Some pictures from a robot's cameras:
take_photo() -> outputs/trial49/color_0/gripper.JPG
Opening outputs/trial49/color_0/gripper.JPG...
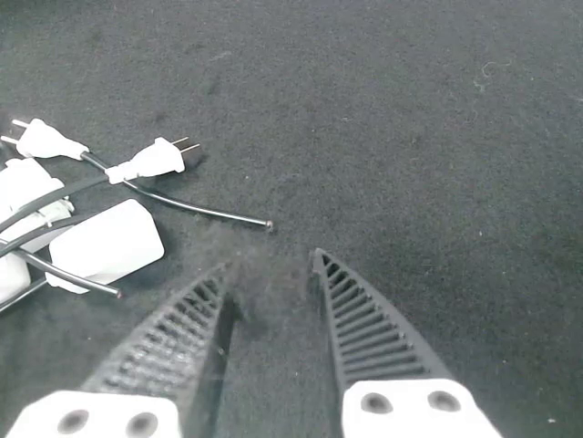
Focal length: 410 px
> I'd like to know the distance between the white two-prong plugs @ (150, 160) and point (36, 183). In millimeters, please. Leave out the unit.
58
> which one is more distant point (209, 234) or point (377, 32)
point (377, 32)
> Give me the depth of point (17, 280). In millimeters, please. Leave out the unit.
208
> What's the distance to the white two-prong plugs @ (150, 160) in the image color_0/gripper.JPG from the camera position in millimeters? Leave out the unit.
227
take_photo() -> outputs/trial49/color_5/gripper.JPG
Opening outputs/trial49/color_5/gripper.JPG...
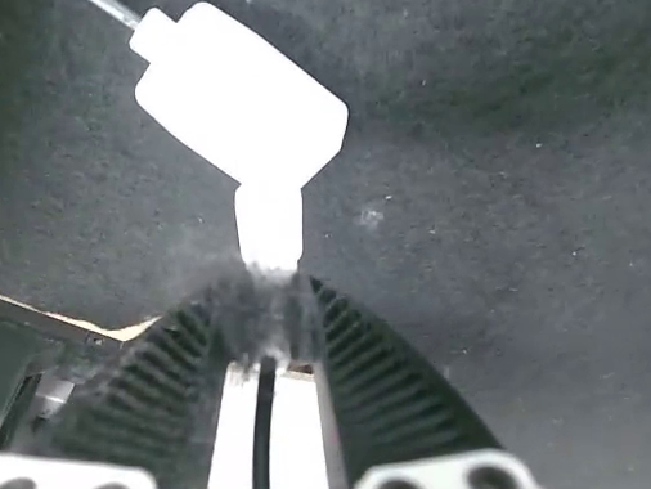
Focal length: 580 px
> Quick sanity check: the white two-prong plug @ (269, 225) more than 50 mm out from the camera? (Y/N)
Y
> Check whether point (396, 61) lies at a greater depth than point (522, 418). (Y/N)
N
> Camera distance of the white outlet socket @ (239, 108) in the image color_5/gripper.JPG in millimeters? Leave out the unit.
143
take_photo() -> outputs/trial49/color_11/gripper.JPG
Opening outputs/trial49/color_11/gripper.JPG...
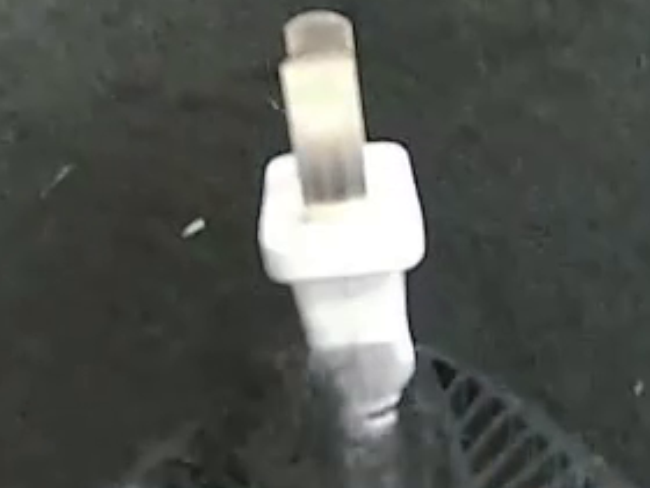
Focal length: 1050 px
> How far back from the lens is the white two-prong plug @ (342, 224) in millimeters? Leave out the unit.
110
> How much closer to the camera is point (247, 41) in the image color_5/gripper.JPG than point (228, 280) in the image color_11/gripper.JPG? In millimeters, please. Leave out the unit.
23
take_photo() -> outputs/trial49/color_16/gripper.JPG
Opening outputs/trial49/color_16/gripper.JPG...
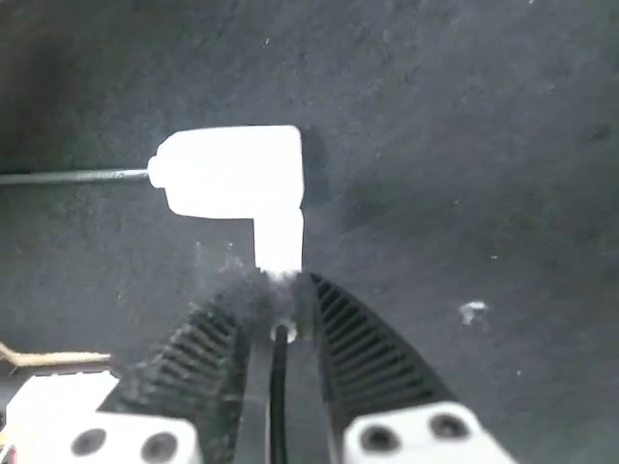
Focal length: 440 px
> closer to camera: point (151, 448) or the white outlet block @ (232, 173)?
point (151, 448)
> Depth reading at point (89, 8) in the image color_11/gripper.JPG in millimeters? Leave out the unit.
164
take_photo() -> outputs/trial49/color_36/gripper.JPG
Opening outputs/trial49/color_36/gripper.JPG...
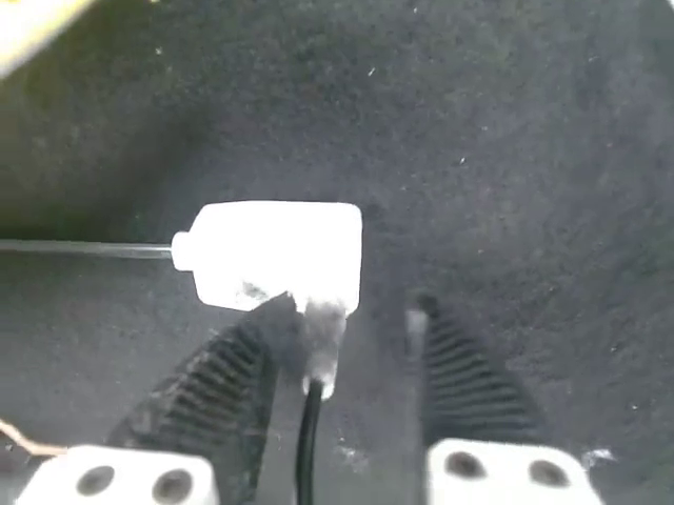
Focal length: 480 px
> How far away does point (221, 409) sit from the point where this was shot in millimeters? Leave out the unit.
92
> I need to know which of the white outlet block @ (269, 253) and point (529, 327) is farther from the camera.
point (529, 327)
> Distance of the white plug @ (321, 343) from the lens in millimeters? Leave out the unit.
125
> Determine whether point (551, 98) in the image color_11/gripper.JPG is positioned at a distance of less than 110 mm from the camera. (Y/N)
N
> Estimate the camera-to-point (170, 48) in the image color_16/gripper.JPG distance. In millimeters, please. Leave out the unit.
151
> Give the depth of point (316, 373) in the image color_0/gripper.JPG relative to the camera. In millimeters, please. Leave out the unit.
180
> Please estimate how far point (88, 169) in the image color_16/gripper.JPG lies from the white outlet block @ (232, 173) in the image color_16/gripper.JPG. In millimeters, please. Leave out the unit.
71
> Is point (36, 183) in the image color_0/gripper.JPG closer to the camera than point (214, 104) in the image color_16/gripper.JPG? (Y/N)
N
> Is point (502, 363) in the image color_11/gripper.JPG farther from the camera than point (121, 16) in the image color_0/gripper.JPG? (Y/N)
N
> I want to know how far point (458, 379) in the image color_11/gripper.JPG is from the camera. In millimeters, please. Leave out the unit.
124
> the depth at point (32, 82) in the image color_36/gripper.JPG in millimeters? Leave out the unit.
133
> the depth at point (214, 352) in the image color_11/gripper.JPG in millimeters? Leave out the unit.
165
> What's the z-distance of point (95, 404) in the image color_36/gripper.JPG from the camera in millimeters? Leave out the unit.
191
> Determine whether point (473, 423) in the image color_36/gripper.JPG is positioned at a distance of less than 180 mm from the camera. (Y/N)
Y
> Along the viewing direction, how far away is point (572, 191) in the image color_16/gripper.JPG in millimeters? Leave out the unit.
165
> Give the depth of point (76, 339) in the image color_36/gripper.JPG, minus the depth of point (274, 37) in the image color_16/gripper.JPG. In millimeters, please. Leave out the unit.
29
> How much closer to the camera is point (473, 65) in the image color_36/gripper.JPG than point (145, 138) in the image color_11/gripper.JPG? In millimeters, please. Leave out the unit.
38
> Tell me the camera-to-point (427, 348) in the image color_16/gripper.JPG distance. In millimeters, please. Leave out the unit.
210
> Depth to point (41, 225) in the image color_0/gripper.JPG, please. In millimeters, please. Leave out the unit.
208
